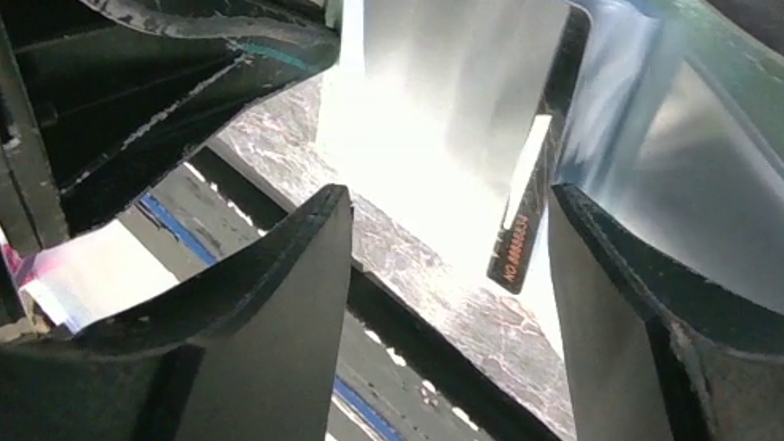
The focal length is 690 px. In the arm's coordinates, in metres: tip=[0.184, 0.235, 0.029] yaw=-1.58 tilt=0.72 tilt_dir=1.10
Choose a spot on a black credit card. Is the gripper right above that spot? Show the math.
Black credit card: at (520, 228)
Spot straight below the gripper: (503, 154)
Offset right in the picture ~ 0.006 m
Offset up in the picture ~ -0.021 m
Picture right, in the arm's axes = (cos(yaw), sin(yaw)) = (cos(-1.58), sin(-1.58)) = (-0.009, -1.000)
Picture up, in the arm's axes = (-sin(yaw), cos(yaw)) = (1.000, -0.009)
Move = offset right * picture right + offset up * picture up = 0.006 * (-0.009, -1.000) + (-0.021) * (1.000, -0.009) = (-0.021, -0.006) m
New position = tip + move = (0.184, 0.235) + (-0.021, -0.006) = (0.163, 0.229) m
Distance to move = sqrt((-0.021)**2 + (-0.006)**2) = 0.022 m
Lined up (within 0.02 m)? 0.022 >= 0.02, so no
